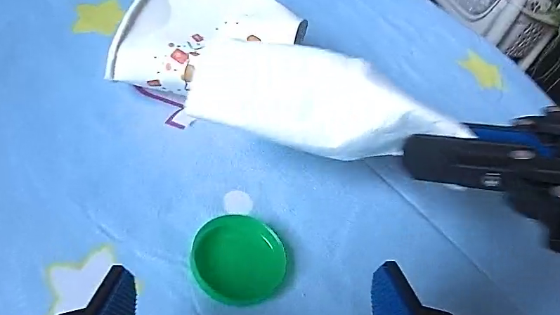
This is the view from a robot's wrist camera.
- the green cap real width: 4cm
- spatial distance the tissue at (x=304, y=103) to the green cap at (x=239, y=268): 7cm
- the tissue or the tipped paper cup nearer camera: the tissue
